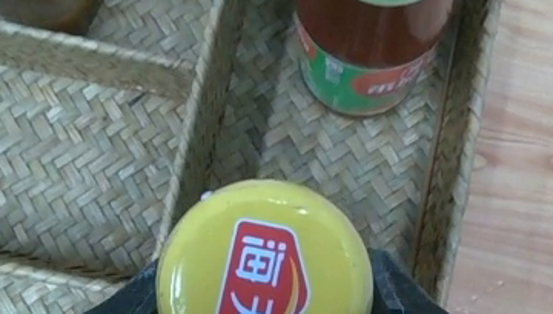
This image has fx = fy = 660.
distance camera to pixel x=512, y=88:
30.1 centimeters
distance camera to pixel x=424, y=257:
26.1 centimeters
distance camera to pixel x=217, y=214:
9.9 centimeters
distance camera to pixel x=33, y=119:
30.6 centimeters
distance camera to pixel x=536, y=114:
29.8 centimeters
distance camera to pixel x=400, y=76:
23.1 centimeters
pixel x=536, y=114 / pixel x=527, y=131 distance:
0.9 centimeters
